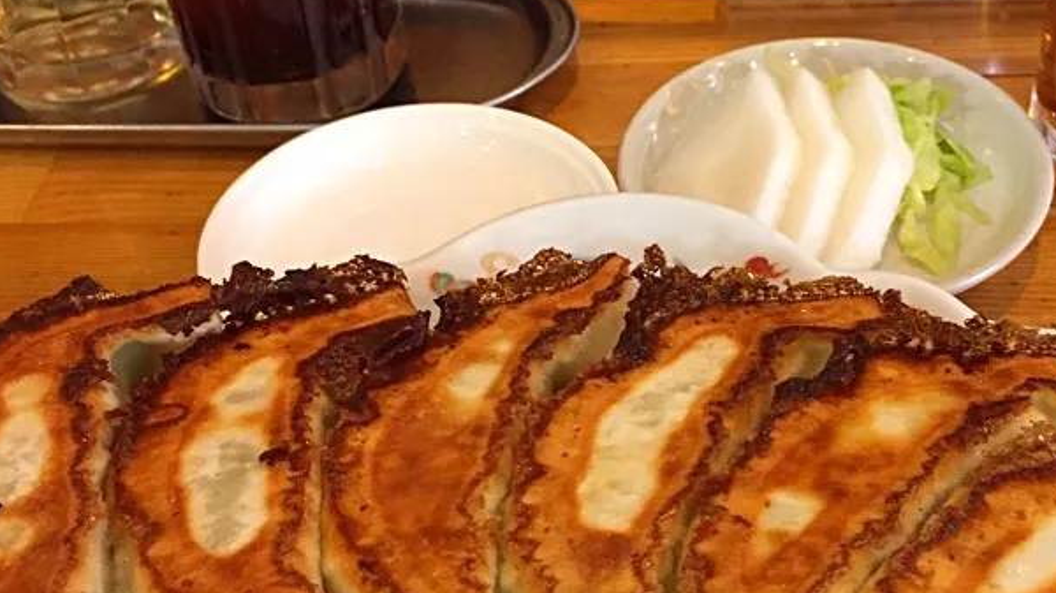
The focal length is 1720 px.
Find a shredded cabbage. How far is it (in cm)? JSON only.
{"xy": [933, 180], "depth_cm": 41.1}
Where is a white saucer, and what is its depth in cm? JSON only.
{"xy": [391, 187], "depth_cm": 42.5}
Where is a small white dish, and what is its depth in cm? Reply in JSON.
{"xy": [886, 58], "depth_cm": 44.1}
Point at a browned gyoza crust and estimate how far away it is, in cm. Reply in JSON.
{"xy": [458, 493], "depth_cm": 31.1}
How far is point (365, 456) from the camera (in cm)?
31.8
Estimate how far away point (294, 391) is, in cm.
32.7
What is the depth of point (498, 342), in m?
0.338
